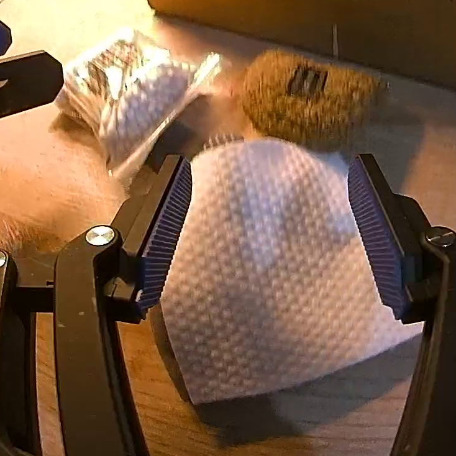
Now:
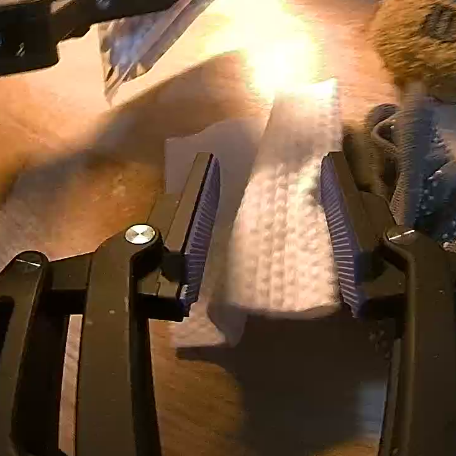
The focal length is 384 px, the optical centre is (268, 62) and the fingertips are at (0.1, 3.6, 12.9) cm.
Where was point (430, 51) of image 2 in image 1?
[297, 108]
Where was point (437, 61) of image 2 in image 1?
[303, 117]
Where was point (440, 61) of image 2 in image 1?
[306, 117]
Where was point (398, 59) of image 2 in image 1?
[266, 118]
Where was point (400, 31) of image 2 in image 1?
[267, 93]
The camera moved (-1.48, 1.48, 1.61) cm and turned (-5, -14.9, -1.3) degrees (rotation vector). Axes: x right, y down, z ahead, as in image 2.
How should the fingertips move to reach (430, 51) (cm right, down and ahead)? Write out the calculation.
In image 1: (297, 108)
Lens distortion: too large to triangulate
Depth: about 14.8 cm
Right of the camera: about 6.7 cm
Down from the camera: about -0.5 cm
Offset = (right, down, depth) - fingertips = (6.7, -0.5, 14.8) - (0.1, 3.6, 12.9) = (6.6, -4.1, 1.9) cm
If I closed now, would that point be between the fingertips? no
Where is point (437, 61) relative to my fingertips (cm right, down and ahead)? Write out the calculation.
In image 1: (303, 117)
Lens distortion: too large to triangulate
Depth: about 14.6 cm
Right of the camera: about 6.9 cm
Down from the camera: about 0.0 cm
Offset = (right, down, depth) - fingertips = (6.9, 0.0, 14.6) - (0.1, 3.6, 12.9) = (6.8, -3.6, 1.7) cm
If I closed now, would that point be between the fingertips? no
